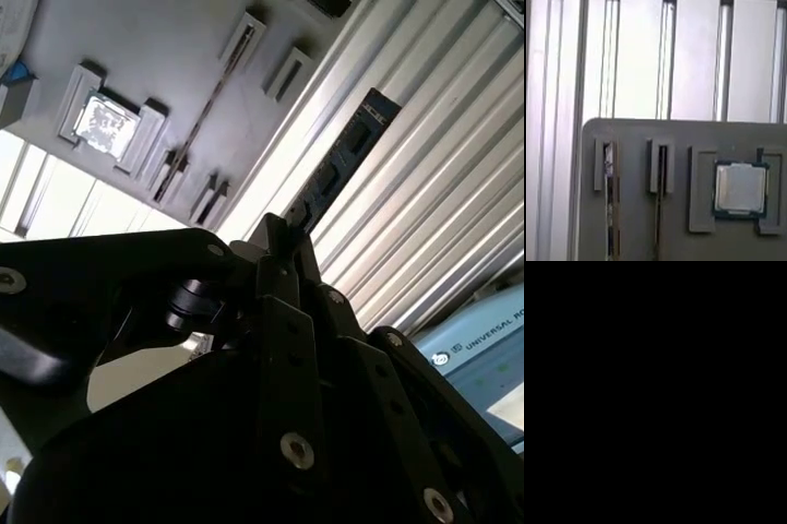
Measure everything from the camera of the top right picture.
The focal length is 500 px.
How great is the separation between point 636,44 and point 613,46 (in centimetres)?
1.6

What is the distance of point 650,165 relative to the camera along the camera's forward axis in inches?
13.47

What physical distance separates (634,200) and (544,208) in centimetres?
6.2

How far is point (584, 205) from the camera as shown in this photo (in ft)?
1.10

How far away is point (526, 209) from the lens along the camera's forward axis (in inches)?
13.20

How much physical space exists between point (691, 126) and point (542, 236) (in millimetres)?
126

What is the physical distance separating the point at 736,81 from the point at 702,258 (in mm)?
124

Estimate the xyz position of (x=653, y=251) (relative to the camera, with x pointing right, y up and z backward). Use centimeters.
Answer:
(-0.2, -8.2, -33.7)

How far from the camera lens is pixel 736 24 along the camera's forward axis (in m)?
0.37

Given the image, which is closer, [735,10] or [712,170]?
[712,170]

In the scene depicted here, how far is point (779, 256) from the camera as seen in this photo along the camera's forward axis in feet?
1.15

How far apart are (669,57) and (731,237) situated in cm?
13.1

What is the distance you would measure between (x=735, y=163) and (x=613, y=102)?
0.09m

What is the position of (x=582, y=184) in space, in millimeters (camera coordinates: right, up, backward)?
(-50, -36, -338)

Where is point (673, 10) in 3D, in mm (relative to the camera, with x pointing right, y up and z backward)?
(10, 82, -368)

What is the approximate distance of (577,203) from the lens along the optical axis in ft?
1.12

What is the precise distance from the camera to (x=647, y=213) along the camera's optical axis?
340 millimetres

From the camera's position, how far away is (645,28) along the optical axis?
36.2 centimetres

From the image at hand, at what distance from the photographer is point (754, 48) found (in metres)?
0.37
